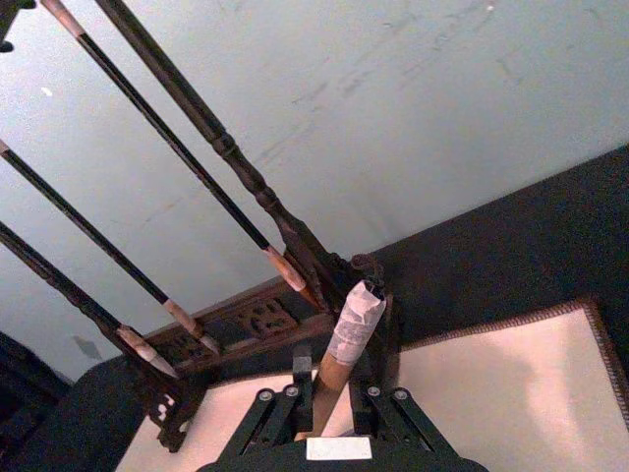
1. ok so point column 319, row 227 and point column 532, row 102, which one is further away from the camera in this shot
Point column 319, row 227.
2. how far is it point column 338, row 386 to point column 532, row 102
Answer in centimetres.
Around 29.7 cm.
3. What depth would a depth sensor at the camera report for point column 164, row 456, in centimetres?
Around 39.9 cm.
4. distance from camera to point column 141, row 342, in centimetres?
Around 36.8 cm.
5. Range to point column 375, row 32, in centimetres?
Around 31.9 cm.
6. How much farther into the scene does point column 613, row 227 lie than point column 338, row 386, in centimetres?
Around 11.5 cm.
7. How distant is point column 613, row 227 from point column 319, row 227, in centimetres?
Around 27.7 cm.
